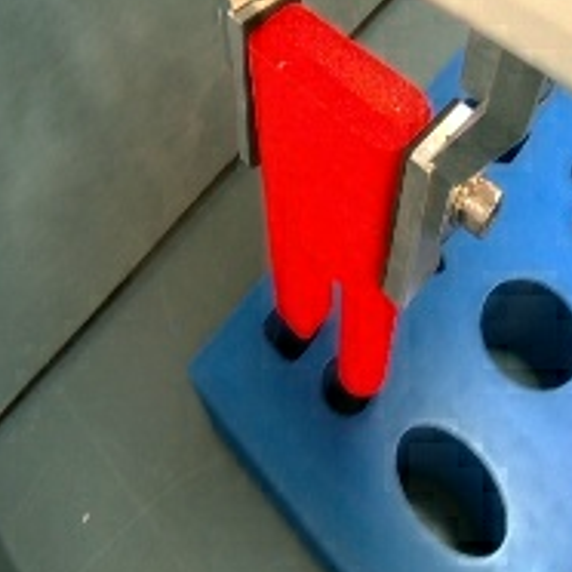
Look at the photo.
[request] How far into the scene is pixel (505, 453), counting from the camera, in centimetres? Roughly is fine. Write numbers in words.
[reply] Eighteen centimetres.
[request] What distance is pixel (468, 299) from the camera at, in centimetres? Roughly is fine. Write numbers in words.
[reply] Twenty-two centimetres.
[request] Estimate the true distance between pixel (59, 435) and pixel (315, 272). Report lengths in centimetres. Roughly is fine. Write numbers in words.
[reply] Eighteen centimetres.
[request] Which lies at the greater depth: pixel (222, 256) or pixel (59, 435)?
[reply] Pixel (222, 256).
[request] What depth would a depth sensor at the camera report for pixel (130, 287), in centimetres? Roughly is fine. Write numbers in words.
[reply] Thirty-one centimetres.
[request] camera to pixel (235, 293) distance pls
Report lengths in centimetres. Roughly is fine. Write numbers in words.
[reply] Twenty-nine centimetres.
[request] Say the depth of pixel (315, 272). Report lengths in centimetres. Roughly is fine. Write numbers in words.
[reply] Sixteen centimetres.
